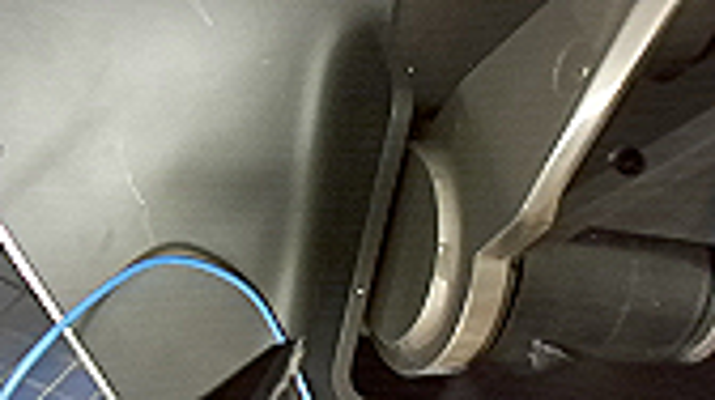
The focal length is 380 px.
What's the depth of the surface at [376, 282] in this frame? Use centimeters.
Approximately 20.2 centimeters.
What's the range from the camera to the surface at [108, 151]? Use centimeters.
Approximately 18.3 centimeters.
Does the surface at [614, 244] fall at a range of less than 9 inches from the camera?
Yes.
